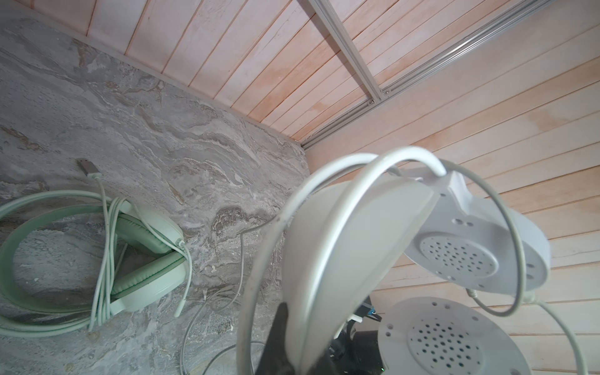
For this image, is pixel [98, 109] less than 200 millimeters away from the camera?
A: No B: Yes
A
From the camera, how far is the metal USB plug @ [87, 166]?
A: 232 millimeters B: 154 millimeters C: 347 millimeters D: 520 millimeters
C
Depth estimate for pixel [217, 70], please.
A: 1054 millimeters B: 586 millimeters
B
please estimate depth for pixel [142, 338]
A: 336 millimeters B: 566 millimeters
A
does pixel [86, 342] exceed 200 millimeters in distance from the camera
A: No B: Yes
B
